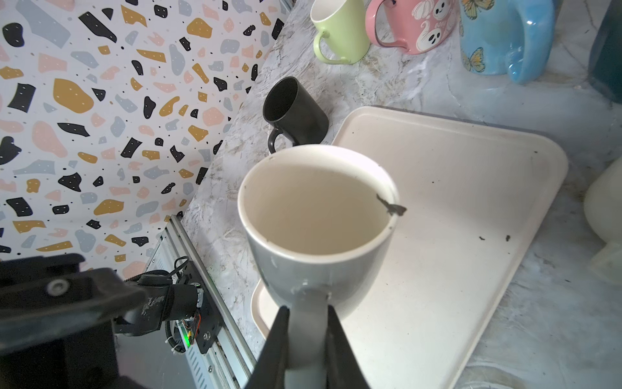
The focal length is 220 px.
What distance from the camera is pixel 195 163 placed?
0.684 m

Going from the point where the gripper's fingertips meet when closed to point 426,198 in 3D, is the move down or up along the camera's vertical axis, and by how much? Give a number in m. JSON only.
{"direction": "up", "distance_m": 0.044}

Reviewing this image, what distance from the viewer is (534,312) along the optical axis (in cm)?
19.6

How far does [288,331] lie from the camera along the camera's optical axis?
75 mm

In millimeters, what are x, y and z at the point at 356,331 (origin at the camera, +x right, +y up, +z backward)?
(63, -162, -274)

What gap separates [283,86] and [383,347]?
39.1cm

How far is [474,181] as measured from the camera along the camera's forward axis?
25.0 cm

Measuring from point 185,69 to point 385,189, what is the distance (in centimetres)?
67.3

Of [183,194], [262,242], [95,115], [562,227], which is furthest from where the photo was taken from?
[183,194]

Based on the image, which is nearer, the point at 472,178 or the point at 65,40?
the point at 472,178

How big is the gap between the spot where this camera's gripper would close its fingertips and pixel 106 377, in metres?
0.116

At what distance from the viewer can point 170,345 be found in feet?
1.560

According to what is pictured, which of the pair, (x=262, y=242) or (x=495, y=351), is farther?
(x=495, y=351)

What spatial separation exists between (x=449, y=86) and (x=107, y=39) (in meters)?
0.684

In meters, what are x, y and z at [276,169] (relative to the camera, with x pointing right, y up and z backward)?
(-0.018, 0.013, -0.131)

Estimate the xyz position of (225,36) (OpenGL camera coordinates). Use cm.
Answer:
(-22.9, 41.3, -61.7)

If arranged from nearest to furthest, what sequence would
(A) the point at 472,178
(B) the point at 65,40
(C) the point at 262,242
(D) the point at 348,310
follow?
(C) the point at 262,242, (D) the point at 348,310, (A) the point at 472,178, (B) the point at 65,40

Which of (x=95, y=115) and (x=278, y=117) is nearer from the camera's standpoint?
(x=278, y=117)

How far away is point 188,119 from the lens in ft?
2.065

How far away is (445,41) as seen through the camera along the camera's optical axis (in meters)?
0.328

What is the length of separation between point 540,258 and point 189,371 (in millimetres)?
567

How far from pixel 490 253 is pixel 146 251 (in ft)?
2.724

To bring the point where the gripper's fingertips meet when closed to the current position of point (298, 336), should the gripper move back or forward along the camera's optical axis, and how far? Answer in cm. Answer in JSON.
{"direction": "back", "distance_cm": 2.1}

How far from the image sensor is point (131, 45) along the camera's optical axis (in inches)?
19.92

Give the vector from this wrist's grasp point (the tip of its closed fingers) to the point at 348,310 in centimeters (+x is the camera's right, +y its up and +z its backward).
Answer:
(2.2, -0.4, -1.4)

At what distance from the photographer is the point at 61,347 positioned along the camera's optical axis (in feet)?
0.347

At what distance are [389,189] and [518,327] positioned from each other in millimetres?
210
